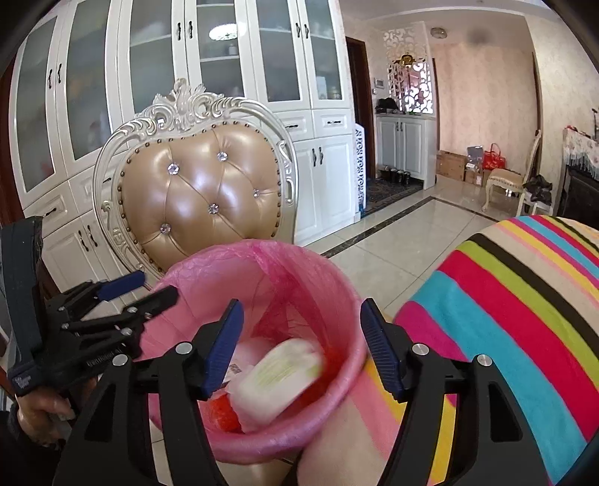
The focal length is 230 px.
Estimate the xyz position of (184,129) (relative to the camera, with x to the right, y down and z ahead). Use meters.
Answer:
(-0.287, -0.285, 0.458)

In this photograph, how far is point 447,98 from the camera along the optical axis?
2.701 meters

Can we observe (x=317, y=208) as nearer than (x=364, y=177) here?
Yes

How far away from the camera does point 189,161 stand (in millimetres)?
452

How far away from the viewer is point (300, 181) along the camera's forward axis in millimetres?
1514

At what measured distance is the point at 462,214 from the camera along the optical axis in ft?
6.592

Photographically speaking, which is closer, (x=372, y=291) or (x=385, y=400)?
(x=385, y=400)

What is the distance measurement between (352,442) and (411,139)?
10.308 feet

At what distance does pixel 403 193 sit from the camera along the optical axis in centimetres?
254.9

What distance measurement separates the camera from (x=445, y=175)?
10.373 feet

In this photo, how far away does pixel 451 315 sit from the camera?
196 millimetres

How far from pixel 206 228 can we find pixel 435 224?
2029mm

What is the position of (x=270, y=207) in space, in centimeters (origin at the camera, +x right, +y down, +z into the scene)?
(-8.2, -10.6, 60.9)

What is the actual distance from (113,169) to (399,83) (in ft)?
11.398

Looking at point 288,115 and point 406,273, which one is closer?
point 288,115

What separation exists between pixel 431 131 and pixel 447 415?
3144 mm

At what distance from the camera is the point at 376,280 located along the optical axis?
1.377m

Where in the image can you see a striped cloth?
(505, 299)
